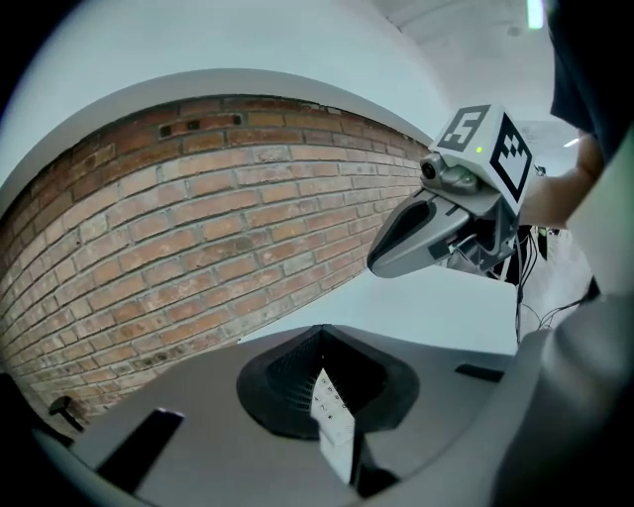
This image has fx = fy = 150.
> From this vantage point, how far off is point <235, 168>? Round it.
34 cm
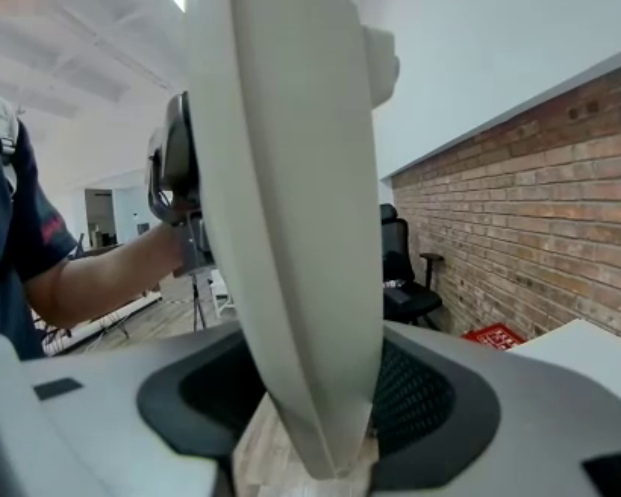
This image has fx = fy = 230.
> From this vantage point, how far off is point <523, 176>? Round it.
65 cm
